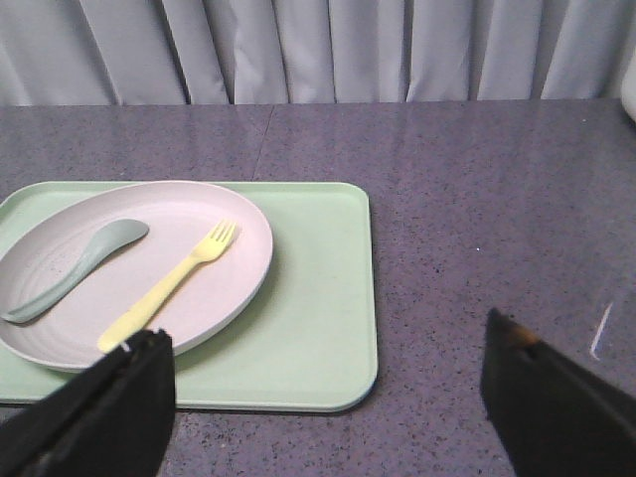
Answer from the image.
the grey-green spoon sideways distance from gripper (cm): 18 left
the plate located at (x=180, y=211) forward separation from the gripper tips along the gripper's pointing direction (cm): 36
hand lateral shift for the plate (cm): 14 left
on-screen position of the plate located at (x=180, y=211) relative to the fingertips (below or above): above
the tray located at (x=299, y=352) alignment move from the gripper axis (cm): 2 left, then 14 down
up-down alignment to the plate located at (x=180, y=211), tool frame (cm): 8 down
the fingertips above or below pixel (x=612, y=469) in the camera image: above
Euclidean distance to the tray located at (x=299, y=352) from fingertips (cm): 25
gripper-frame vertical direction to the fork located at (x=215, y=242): down
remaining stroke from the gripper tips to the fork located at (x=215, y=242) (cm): 32
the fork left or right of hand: left
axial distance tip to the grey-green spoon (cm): 32
